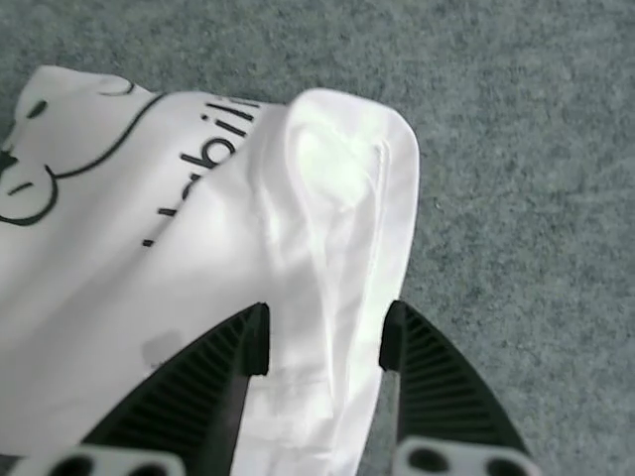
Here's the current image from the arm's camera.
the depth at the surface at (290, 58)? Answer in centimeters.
approx. 21.4 centimetres
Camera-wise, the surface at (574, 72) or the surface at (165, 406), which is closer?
the surface at (165, 406)
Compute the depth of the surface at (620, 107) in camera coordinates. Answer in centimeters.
approx. 20.7 centimetres
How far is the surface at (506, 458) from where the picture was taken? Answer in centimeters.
approx. 7.5 centimetres
